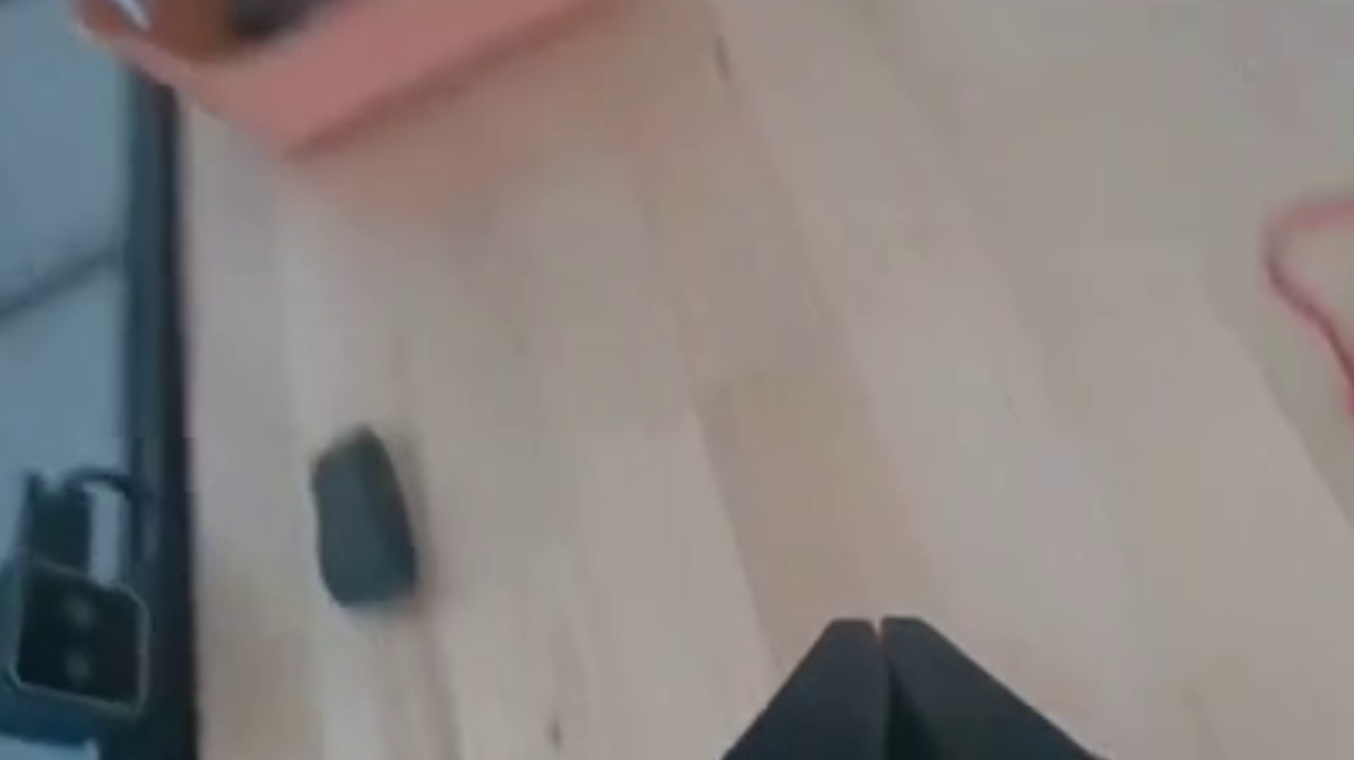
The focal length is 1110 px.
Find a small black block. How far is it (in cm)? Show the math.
Position in the image: (364, 524)
Edges: (316, 521), (403, 513)
Size in pixels = √((403 − 316)² + (521 − 513)²) = 87 px
Actual size ≈ 2.7 cm
Distance from the camera = focal length × actual size / size in pixels = 1110 × 2.7 / 87 = 34.4 cm
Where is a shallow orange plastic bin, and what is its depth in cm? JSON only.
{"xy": [408, 28], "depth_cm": 39.2}
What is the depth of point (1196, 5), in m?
0.321
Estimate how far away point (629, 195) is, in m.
0.371
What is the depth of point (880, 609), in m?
0.286
